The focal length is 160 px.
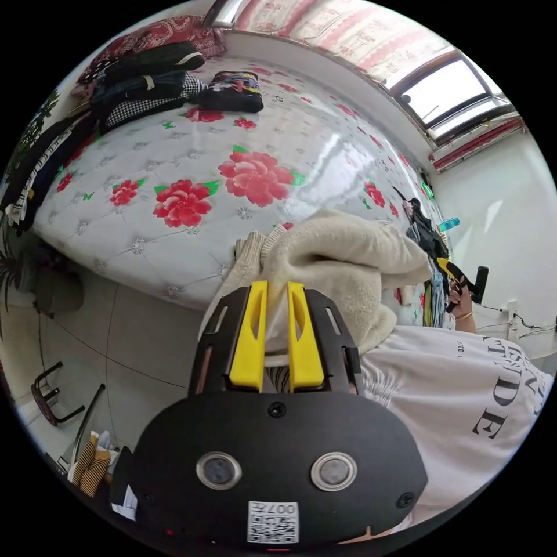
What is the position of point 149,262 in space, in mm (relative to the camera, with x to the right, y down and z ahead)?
(-254, -39, 257)

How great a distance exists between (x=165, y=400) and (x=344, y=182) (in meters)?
1.59

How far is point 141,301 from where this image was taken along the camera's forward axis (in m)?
0.84

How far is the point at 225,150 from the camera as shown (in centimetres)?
35.6

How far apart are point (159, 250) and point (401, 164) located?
1831 millimetres

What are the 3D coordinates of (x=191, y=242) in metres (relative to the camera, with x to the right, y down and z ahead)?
(-0.178, -0.080, 0.294)

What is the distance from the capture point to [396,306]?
0.53 metres

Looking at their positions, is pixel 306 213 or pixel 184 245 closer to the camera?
pixel 184 245

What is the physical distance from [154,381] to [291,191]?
1.31 meters

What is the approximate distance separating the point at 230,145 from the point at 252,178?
0.15 metres

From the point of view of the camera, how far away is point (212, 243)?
1.018ft

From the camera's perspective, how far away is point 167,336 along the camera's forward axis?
0.87 metres

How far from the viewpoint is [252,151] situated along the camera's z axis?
1.272ft

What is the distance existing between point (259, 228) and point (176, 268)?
0.20m

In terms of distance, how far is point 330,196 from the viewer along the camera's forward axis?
470 millimetres

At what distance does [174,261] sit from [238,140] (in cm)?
41.6

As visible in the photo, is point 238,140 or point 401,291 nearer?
point 238,140

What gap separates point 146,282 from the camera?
25.9 centimetres

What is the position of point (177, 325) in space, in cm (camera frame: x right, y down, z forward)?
(-66.4, 27.5, 91.0)

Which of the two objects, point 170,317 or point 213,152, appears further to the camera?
point 170,317

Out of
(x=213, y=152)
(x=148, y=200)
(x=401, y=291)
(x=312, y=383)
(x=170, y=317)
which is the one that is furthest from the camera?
(x=170, y=317)

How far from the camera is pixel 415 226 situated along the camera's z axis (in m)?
0.66

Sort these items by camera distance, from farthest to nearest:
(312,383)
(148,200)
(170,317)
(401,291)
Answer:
(170,317)
(401,291)
(148,200)
(312,383)
